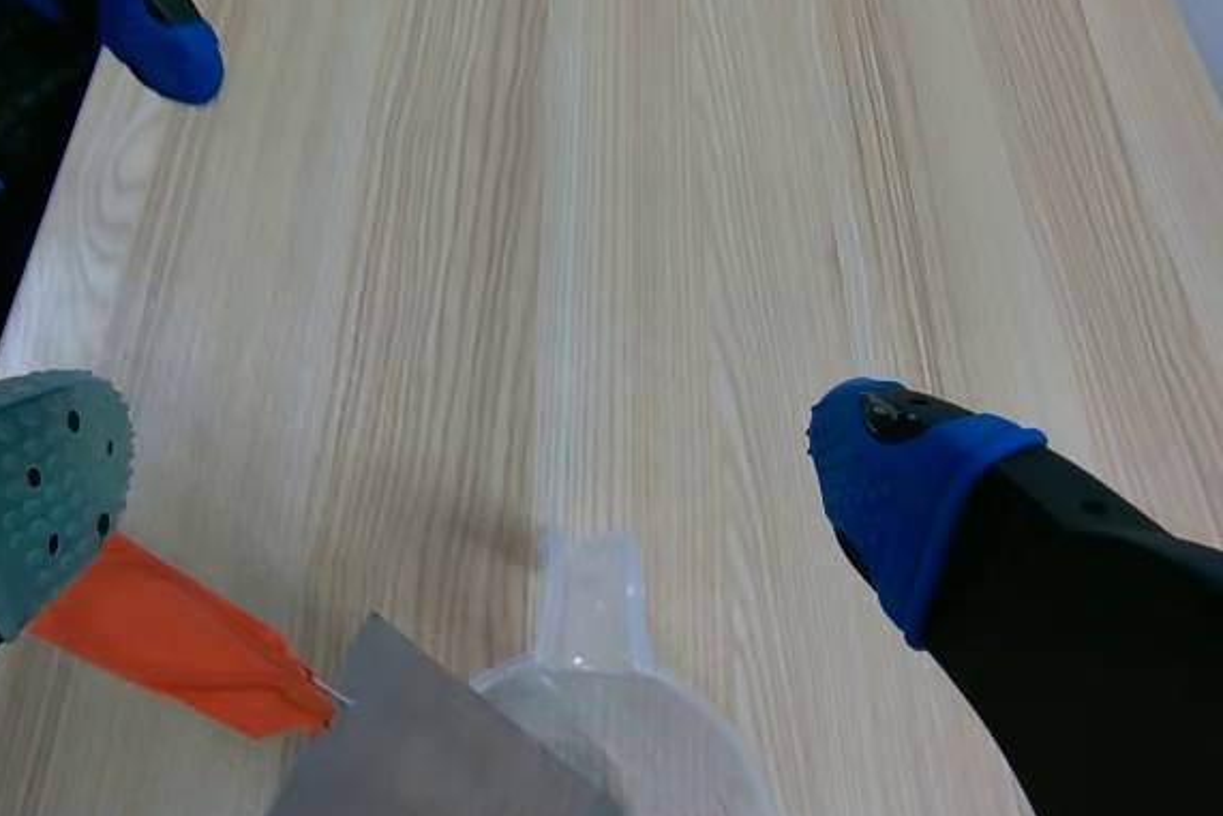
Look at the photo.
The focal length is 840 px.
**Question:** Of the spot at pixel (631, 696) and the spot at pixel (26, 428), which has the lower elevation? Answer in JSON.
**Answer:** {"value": "spot at pixel (631, 696)"}

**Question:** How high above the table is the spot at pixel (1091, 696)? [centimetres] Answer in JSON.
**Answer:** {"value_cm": 23.1}

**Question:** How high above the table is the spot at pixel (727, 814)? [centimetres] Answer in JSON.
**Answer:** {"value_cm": 7.1}

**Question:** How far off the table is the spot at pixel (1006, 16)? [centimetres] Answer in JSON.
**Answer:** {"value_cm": 0.0}

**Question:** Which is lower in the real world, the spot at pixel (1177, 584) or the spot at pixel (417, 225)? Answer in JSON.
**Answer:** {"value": "spot at pixel (417, 225)"}

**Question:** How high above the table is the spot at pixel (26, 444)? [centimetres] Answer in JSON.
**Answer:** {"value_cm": 21.0}

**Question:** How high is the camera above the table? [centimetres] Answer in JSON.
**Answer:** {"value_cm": 30.1}

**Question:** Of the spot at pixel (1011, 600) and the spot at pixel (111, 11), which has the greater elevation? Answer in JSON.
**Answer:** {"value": "spot at pixel (1011, 600)"}

